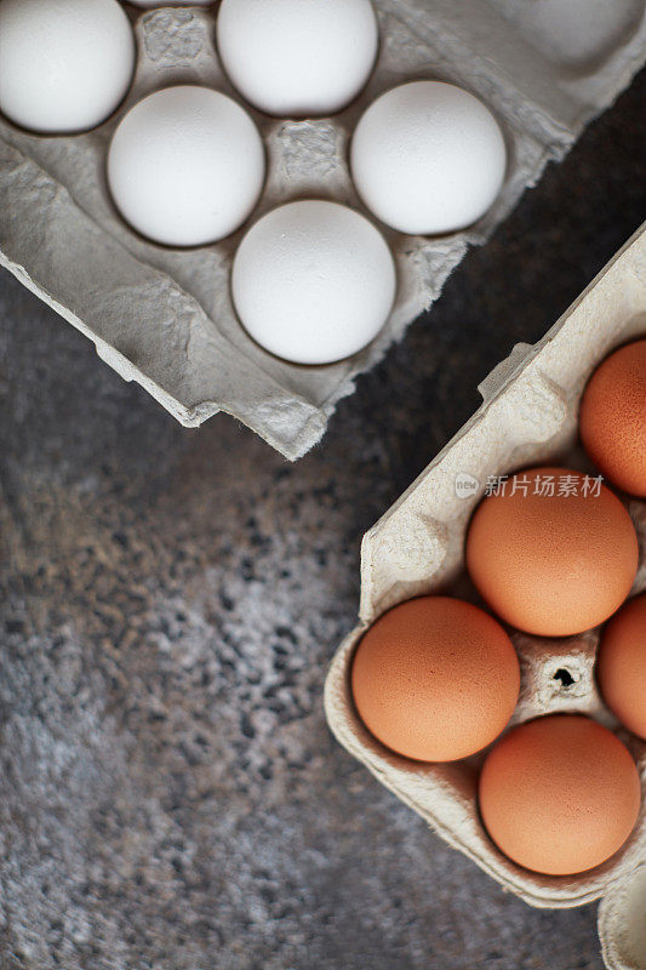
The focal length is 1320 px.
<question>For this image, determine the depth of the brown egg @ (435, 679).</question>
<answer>336 millimeters</answer>
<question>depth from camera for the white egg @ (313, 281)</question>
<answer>350 millimeters</answer>
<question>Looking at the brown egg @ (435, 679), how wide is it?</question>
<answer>43 millimeters</answer>
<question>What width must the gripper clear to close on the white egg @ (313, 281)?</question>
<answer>44 millimeters</answer>
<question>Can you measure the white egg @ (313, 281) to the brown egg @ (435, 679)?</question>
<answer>109 millimeters</answer>
